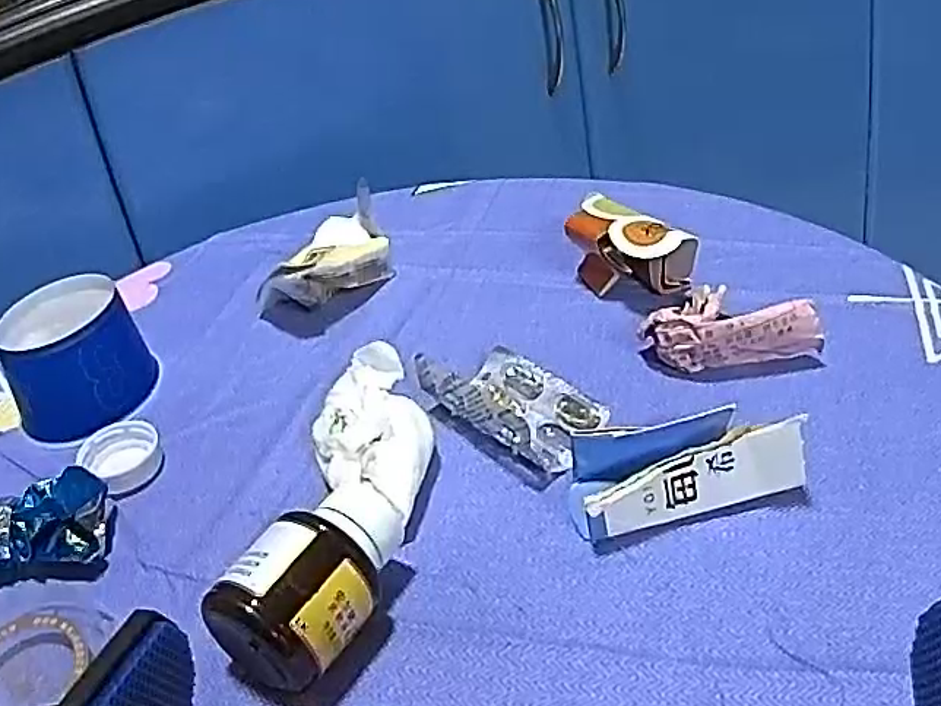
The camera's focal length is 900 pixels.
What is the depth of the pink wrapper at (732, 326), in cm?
38.2
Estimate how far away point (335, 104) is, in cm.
61.2
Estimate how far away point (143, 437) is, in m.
0.376
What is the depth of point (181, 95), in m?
0.551
